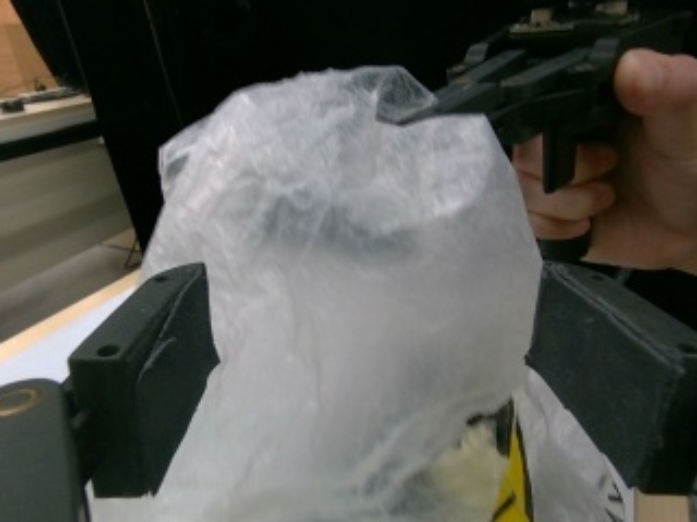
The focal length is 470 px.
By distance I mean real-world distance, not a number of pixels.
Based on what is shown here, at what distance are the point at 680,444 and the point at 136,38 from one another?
60.70 inches

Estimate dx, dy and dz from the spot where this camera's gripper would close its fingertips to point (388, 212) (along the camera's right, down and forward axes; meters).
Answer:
(0.008, -0.022, 0.028)

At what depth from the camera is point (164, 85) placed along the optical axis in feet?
4.636

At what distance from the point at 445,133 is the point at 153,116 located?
4.844 feet

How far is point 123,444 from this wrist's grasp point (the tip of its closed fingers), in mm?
63

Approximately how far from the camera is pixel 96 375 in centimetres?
6.1

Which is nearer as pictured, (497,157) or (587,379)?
(587,379)

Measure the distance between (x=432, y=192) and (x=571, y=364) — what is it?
0.241 feet

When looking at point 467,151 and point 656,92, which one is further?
point 656,92

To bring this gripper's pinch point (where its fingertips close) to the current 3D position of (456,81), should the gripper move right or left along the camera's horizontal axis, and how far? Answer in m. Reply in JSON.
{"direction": "right", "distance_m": 0.040}

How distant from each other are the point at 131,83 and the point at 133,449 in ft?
4.960

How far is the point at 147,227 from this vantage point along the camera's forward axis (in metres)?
1.538

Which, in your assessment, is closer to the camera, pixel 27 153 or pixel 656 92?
pixel 656 92

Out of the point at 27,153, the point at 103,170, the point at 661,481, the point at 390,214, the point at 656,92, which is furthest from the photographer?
the point at 103,170

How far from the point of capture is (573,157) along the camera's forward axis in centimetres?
19.2

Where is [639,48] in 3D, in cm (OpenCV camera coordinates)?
(11.2, -8.2, 18.7)

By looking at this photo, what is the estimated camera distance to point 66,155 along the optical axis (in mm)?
1543

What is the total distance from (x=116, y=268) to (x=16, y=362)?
5.548 ft

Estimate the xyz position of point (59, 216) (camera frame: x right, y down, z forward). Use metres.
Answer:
(-0.980, -0.152, 1.552)

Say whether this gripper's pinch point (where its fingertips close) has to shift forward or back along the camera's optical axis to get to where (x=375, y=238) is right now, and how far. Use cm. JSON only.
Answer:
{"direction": "forward", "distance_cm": 2.7}

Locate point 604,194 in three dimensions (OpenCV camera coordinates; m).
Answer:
(0.118, -0.031, 0.223)

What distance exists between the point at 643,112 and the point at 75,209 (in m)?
1.779

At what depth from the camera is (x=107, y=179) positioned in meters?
1.702

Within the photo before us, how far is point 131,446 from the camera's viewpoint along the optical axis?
0.065 meters

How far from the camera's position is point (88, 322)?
46.7 cm

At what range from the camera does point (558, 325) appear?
84 millimetres

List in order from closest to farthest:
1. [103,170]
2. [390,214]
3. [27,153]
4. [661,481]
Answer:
[661,481] < [390,214] < [27,153] < [103,170]
